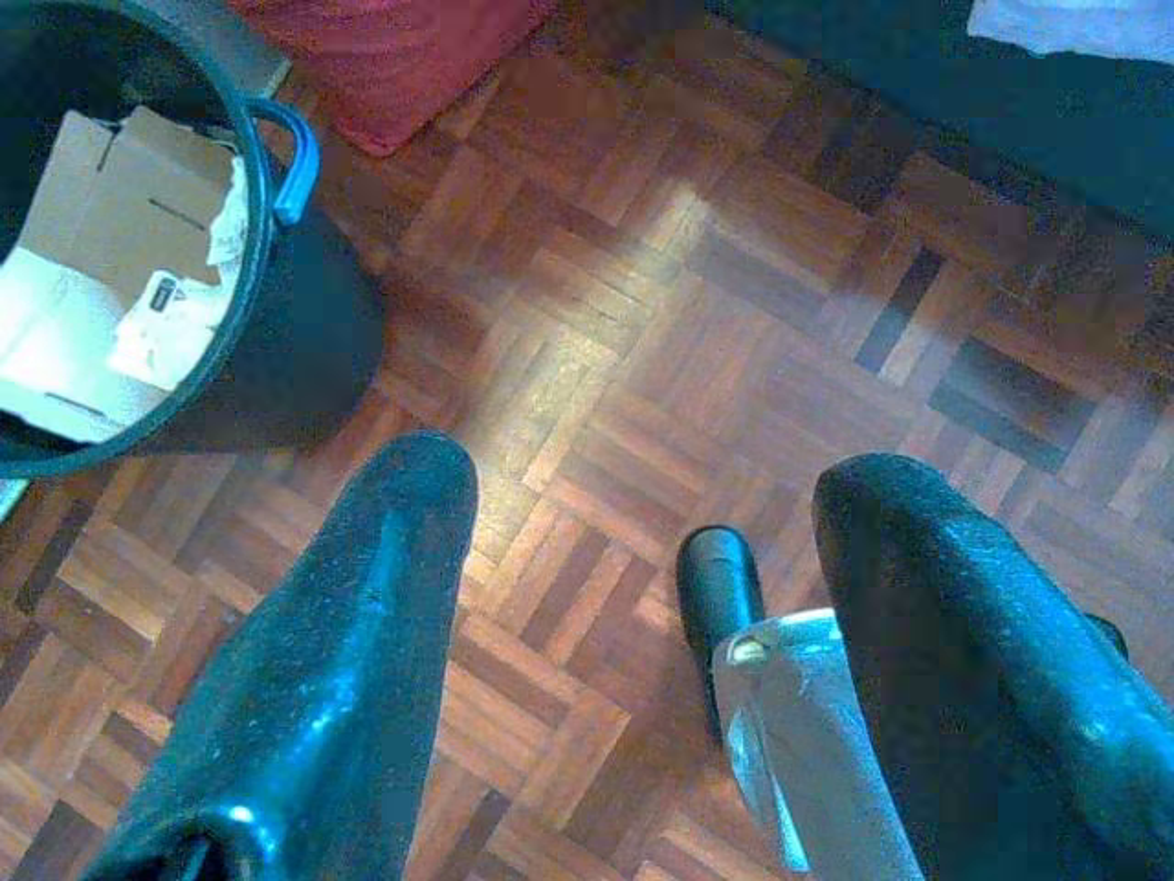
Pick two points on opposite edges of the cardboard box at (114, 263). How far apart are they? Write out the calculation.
Real size ~ 23.0 cm
Edges: (46, 427), (173, 124)
Size in pixels = sqrt((173 - 46)**2 + (427 - 124)**2) = 329 px
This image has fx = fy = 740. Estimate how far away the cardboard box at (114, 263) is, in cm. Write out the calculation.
Depth = focal length * real size / size in pixels = 740 * 23.0 / 329 = 51.7 cm
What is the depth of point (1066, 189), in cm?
65.0
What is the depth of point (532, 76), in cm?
70.9
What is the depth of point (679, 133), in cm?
69.0
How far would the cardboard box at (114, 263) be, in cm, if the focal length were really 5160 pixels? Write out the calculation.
Depth = focal length * real size / size in pixels = 5160 * 23.0 / 329 = 360.7 cm
